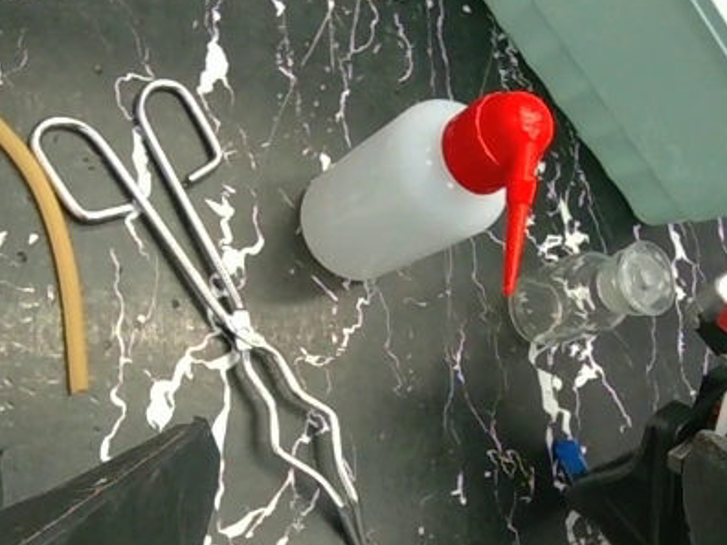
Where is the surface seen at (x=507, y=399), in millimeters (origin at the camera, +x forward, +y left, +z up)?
(439, -82, -72)

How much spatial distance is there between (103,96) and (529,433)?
0.908ft

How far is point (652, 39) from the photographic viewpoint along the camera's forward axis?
407 millimetres

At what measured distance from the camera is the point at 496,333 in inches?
17.52

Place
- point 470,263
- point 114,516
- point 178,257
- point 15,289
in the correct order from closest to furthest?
point 114,516, point 15,289, point 178,257, point 470,263

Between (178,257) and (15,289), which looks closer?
(15,289)

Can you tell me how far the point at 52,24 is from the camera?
1.210 ft

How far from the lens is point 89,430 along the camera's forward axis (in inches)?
13.31

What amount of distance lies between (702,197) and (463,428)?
19.9 centimetres

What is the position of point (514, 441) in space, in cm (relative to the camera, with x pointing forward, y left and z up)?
(43.5, -8.6, -9.5)

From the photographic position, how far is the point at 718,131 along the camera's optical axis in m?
0.412

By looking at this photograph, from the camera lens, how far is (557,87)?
1.593ft

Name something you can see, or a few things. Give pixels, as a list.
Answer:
- clear glass vial (592,290)

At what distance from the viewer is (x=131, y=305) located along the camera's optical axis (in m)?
0.357

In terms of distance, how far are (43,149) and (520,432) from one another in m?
0.276

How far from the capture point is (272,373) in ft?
1.246

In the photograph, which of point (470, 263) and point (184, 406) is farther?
point (470, 263)

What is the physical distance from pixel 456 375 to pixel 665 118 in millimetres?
186
